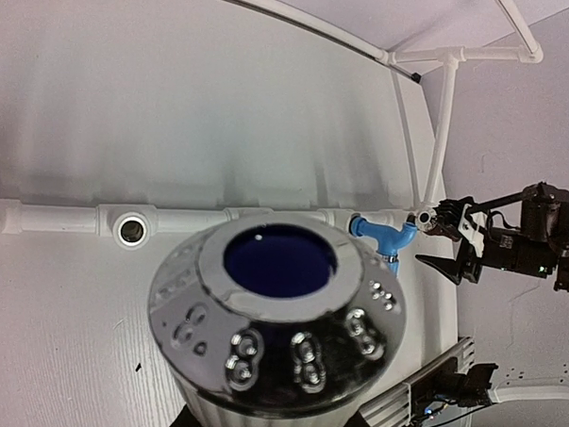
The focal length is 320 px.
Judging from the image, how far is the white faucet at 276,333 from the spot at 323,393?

Estimated: 1.3 centimeters.

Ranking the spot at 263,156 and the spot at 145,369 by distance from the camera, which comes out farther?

The spot at 263,156, it's more distant.

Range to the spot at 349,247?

I'd say 6.7 centimeters.

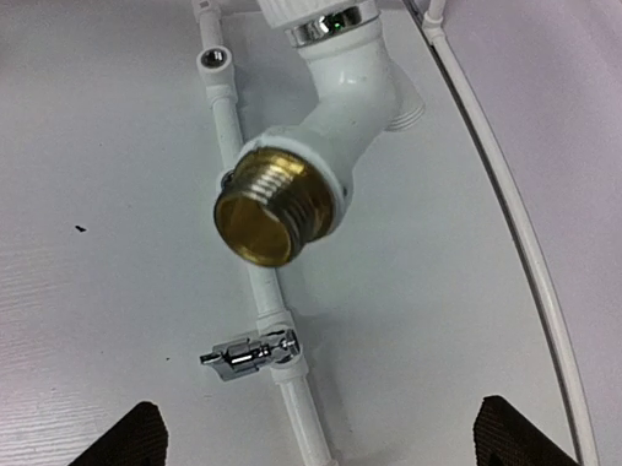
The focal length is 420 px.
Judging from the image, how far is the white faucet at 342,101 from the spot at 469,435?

Estimated: 46.0 centimeters.

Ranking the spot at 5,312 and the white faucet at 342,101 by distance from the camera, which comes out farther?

The spot at 5,312, it's more distant.

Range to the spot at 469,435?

I'd say 43.7 centimeters.

